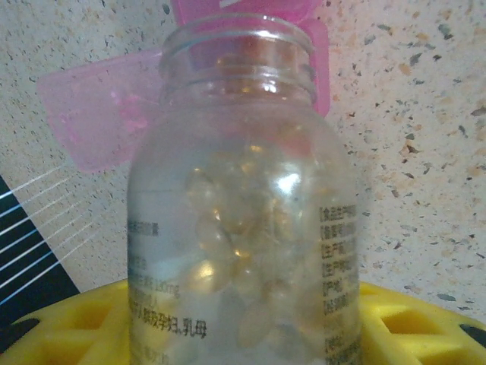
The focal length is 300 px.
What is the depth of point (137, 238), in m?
0.058
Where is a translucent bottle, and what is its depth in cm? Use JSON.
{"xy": [244, 265], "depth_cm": 5.0}
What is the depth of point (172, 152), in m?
0.057
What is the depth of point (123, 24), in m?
0.121
